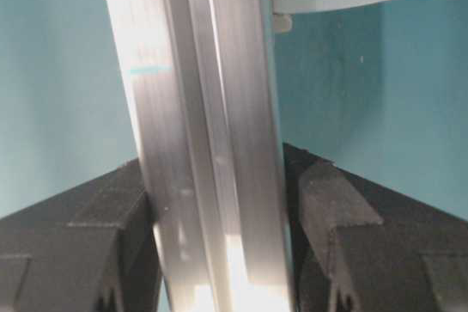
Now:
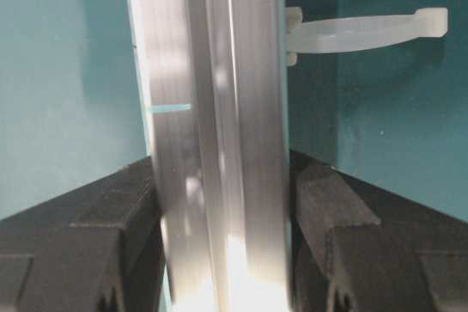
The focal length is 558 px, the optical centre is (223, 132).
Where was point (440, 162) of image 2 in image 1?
[406, 72]
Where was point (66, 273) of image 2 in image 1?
on the gripper
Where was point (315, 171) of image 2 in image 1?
on the gripper
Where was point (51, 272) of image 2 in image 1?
on the gripper
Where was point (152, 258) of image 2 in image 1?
on the gripper
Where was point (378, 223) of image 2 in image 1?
on the gripper
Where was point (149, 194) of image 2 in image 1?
on the gripper
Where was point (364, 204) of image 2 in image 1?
on the gripper
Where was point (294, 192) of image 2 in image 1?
on the gripper
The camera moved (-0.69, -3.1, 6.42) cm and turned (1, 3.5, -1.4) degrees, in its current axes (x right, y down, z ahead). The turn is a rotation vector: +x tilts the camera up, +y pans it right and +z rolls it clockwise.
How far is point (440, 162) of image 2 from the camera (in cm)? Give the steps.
Same point in image 1: (406, 72)
Lens distortion: small
Corrected for the turn = (406, 72) rotated by (-1, -3.5, 1.4) degrees = (370, 87)
Parallax in y = 87 − 162 = -75 px
Pixels from centre = 87 − 132 = -45 px
Depth = (focal length × move down − pixels from centre × move ahead) / parallax = (558 × (-3.1) − (-45) × 6.42) / (-75) = (-1729.8 − (-288.9)) / (-75) = -1440.9 / (-75) = 19.2 cm
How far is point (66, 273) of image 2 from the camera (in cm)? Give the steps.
Same point in image 1: it moves with the camera, so can't triangulate
Depth ≈ 8.0 cm
